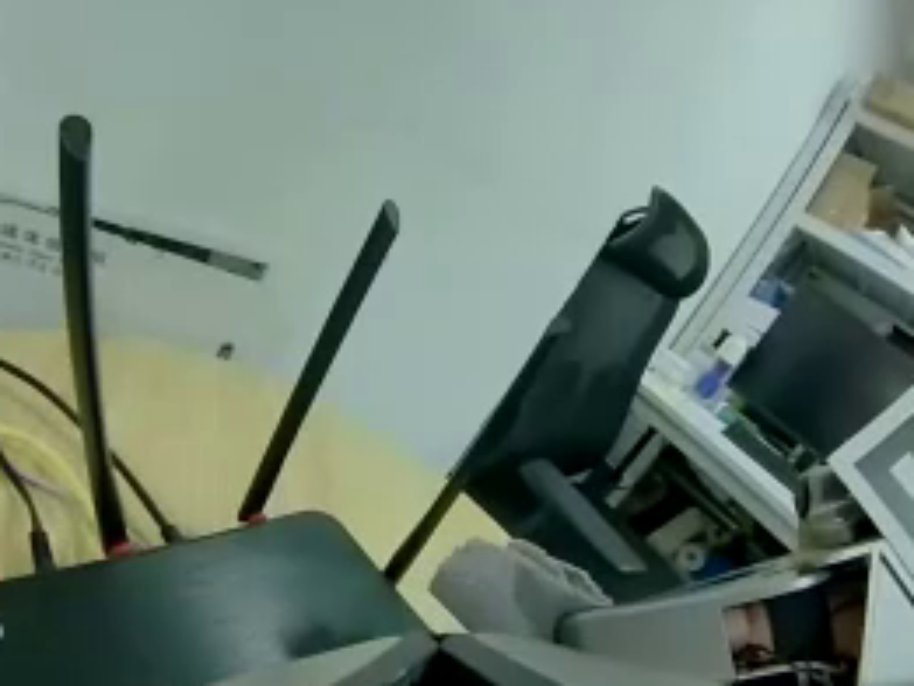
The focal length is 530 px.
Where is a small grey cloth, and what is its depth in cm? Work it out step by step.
Position in the image: (509, 589)
Edges: (432, 577), (606, 599)
Size in pixels = sqrt((606 - 432)^2 + (599 - 577)^2) = 175 px
Actual size: about 7.9 cm
Depth = focal length * actual size / size in pixels = 530 * 7.9 / 175 = 23.9 cm
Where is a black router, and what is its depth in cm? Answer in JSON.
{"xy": [113, 614], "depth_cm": 18.7}
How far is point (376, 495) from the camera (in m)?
0.437
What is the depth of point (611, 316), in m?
1.118
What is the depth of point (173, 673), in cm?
18.1
